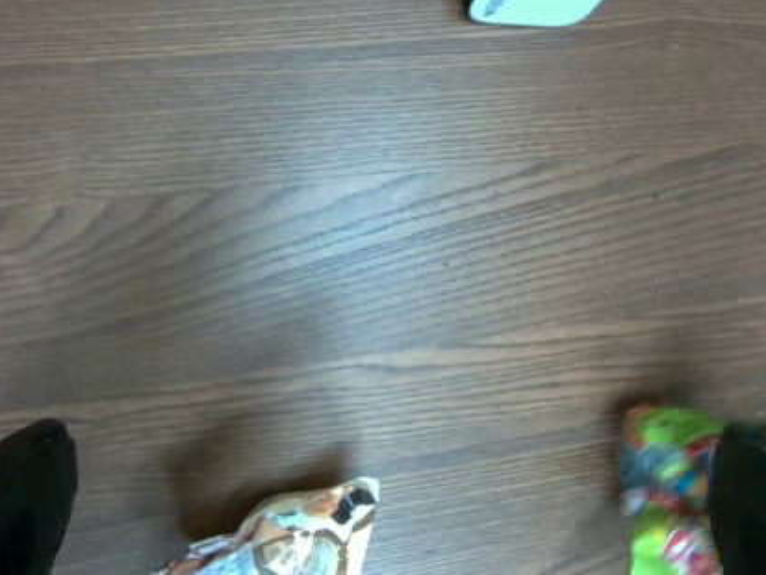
<question>How much does the wrist need to advance for the fingertips to be even with the colorful candy bag seen at <301, 536> (m)? No need to be exact.</question>
<answer>0.16m</answer>
<question>Gripper-frame vertical error to the colorful candy bag seen at <301, 536> (m)? No need to be exact.</question>
<answer>down 0.23m</answer>
<question>How far do the fingertips need to slide left or right to match up with the colorful candy bag seen at <301, 536> (m)? No need to be exact.</question>
<answer>left 0.05m</answer>
